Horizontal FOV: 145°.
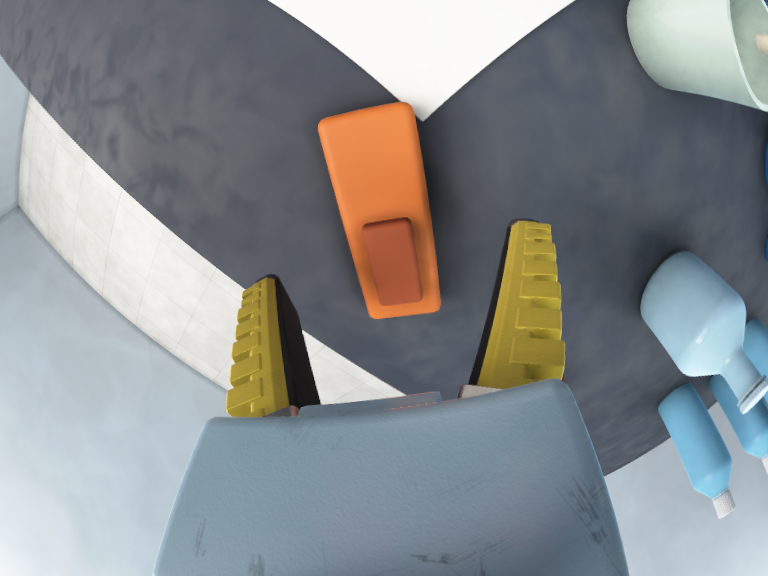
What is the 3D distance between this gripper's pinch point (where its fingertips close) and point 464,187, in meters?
0.063

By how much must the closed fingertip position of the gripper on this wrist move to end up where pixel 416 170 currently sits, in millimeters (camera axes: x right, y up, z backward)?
(11, 47, 8)

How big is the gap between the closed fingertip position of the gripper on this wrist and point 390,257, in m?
0.015

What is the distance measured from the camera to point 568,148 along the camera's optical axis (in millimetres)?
135

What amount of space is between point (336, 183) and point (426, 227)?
4.9 cm

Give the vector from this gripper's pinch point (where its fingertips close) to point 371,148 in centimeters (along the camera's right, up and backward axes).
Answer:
(-1.0, 5.5, 1.4)

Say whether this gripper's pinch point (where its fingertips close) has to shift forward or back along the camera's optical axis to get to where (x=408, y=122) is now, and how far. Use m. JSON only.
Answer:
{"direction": "back", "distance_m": 0.021}

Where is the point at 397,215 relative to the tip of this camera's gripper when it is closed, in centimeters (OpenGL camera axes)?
(0.2, 2.8, -0.5)

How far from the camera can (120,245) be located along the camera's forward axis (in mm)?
1078

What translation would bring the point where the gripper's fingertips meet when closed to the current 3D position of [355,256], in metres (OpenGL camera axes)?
(-0.020, 0.009, -0.020)

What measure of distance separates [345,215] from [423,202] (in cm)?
3.9

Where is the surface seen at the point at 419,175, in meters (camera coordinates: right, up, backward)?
(0.016, 0.052, -0.133)

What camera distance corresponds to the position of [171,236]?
105.4 cm

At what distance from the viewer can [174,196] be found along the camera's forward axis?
0.158m

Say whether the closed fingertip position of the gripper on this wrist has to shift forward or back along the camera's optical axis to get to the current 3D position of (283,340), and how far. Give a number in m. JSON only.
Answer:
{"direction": "back", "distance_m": 0.042}

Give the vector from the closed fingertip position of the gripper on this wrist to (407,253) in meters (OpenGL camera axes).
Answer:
(0.007, 0.010, -0.010)

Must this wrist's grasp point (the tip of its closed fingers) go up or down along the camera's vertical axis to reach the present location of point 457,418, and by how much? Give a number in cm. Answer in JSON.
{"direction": "down", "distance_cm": 2.9}

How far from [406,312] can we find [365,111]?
0.372ft

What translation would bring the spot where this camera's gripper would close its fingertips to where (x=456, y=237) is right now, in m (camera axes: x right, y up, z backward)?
(0.038, 0.022, -0.031)

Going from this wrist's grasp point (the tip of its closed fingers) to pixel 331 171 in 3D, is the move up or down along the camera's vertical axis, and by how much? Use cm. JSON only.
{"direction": "up", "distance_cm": 4.7}
